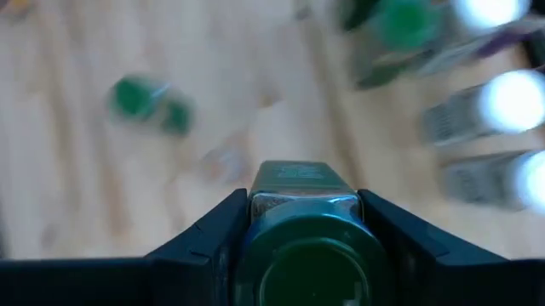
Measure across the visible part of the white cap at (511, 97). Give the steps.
Physical size ~ 4.4 cm
Edges: (511, 71), (511, 133)
Apparent size = 133 - 71 = 62 px
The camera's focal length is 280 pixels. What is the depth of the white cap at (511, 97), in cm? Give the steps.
Depth = focal length * physical size / apparent size = 280 * 4.4 / 62 = 19.9 cm
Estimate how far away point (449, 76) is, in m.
0.304
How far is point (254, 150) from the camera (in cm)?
35.6
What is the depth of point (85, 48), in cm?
38.3
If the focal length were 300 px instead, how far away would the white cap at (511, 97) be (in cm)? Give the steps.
Depth = focal length * physical size / apparent size = 300 * 4.4 / 62 = 21.3 cm
